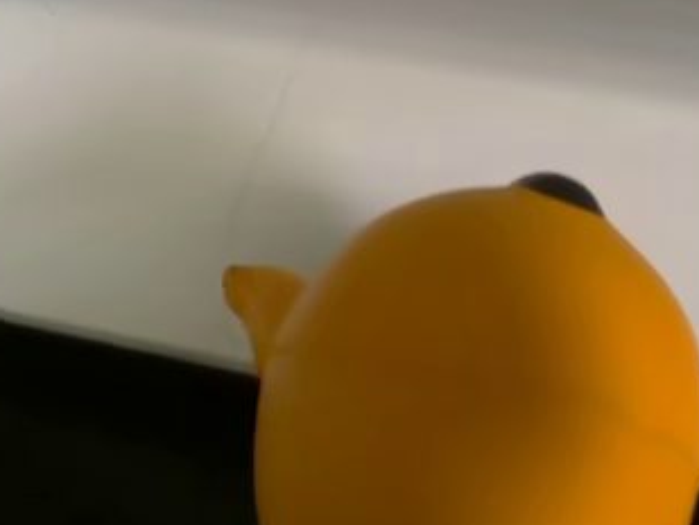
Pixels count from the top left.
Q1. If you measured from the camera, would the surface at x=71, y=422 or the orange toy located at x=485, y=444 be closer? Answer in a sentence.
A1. Of the surface at x=71, y=422 and the orange toy located at x=485, y=444, the camera is closer to the orange toy located at x=485, y=444.

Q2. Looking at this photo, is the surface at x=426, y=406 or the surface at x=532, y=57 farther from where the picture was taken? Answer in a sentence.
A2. As for the surface at x=426, y=406 and the surface at x=532, y=57, the farther away is the surface at x=532, y=57.

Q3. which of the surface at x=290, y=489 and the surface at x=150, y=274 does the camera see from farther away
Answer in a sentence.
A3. Between the surface at x=290, y=489 and the surface at x=150, y=274, the greater distance from the camera belongs to the surface at x=150, y=274.

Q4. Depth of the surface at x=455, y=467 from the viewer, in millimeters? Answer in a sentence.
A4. The camera sees the surface at x=455, y=467 at a depth of 62 mm.

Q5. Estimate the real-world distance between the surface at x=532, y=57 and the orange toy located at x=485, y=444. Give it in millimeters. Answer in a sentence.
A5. The surface at x=532, y=57 and the orange toy located at x=485, y=444 sit about 252 mm from each other.

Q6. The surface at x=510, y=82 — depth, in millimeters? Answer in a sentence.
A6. The surface at x=510, y=82 appears at a camera distance of 282 mm.

